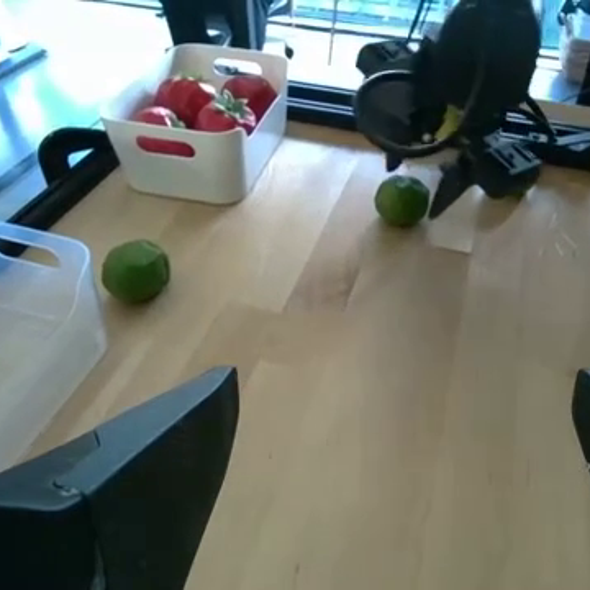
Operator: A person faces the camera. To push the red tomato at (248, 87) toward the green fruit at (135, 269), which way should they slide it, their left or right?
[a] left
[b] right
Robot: [b] right
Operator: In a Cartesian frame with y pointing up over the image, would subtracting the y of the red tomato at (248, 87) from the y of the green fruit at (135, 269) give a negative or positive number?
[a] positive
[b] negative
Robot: [b] negative
